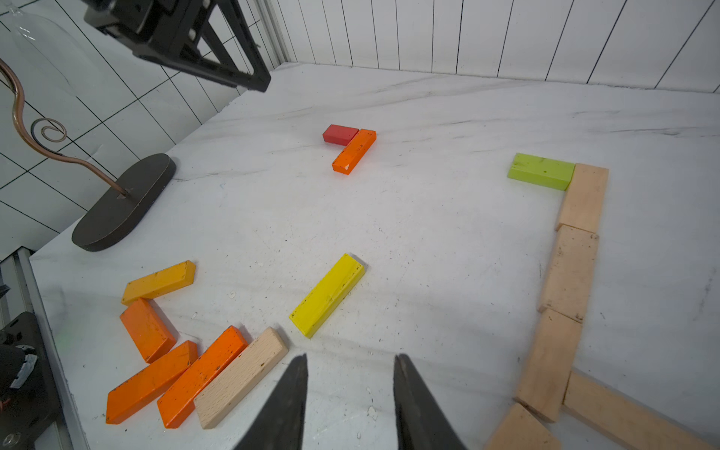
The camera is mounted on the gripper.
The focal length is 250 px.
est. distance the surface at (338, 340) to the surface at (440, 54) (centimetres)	52.4
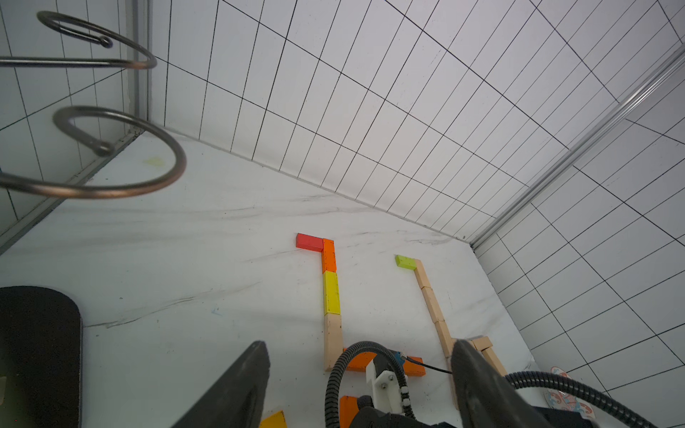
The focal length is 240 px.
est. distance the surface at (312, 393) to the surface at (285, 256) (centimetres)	23.3
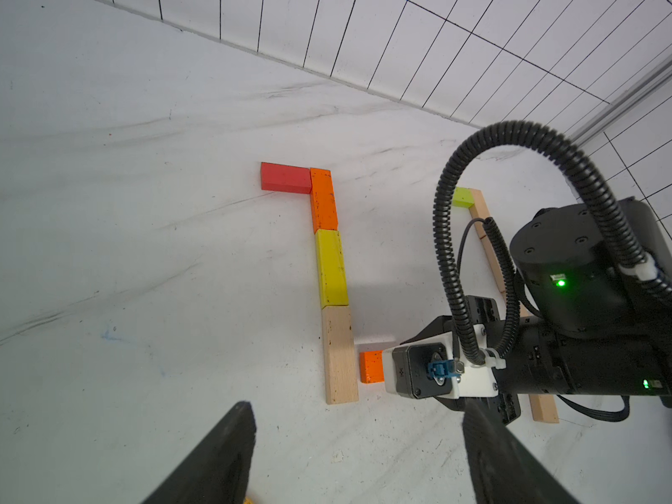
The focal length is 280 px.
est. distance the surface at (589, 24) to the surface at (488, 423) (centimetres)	69.5
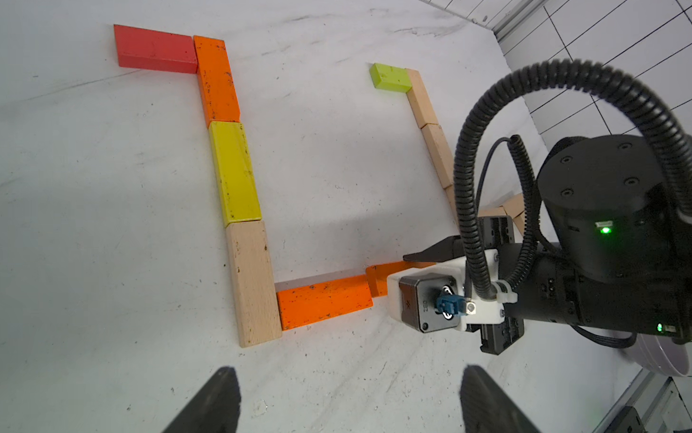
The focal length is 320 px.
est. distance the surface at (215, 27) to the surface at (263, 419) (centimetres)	34.2
